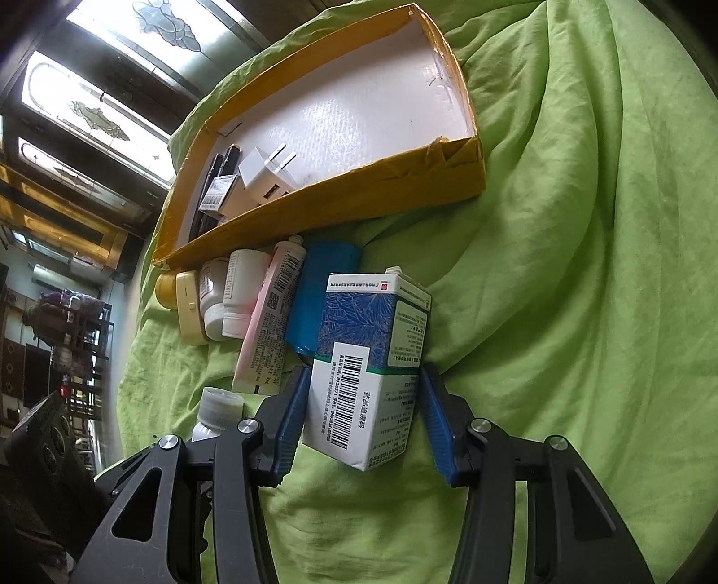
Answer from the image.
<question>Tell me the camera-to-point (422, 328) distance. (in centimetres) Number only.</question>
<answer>11.4</answer>
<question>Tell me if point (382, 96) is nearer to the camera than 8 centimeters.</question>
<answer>No</answer>
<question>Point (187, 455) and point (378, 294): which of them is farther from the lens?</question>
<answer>point (378, 294)</answer>
